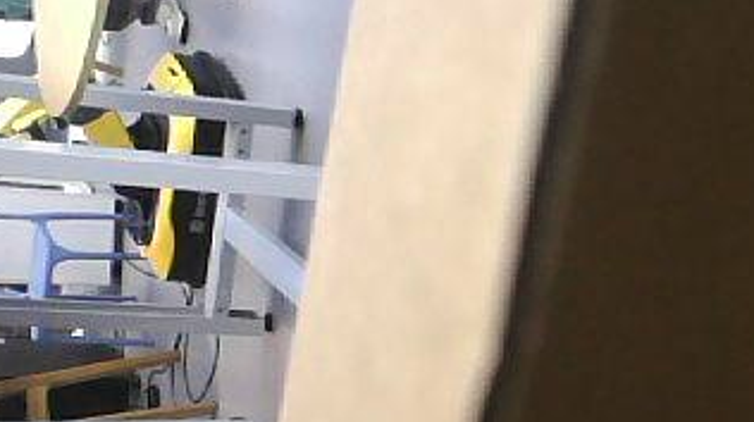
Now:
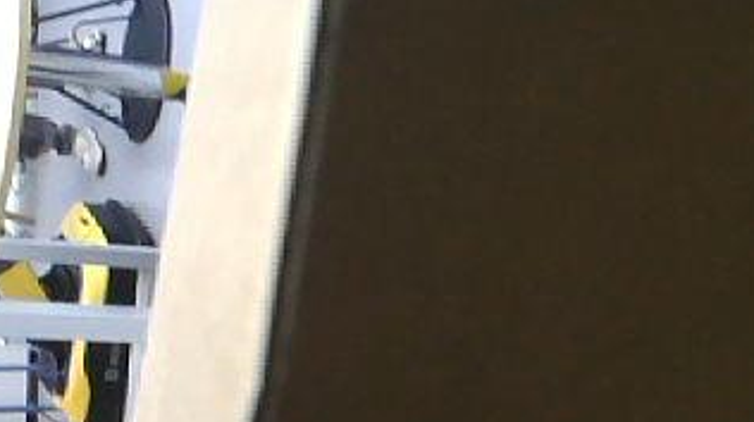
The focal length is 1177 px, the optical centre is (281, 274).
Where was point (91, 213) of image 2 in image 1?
[180, 64]
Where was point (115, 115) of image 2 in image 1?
out of view
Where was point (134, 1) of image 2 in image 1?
out of view
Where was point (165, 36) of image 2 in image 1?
out of view
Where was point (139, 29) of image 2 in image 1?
out of view
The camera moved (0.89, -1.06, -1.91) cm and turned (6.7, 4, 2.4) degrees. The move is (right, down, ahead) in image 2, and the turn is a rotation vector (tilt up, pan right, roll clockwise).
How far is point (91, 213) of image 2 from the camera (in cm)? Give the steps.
Match in image 1: (180, 64)
Lens distortion: small
With the camera's turn undone = (180, 64) rotated by (-6.7, -4, -2.4) degrees = (93, 209)
Parallax in y = 209 - 213 = -4 px, too small to triangulate
Depth by eye ≈ 347.2 cm
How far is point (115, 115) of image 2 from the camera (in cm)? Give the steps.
Match in image 1: out of view, so can't triangulate
Depth by eye ≈ 373.2 cm
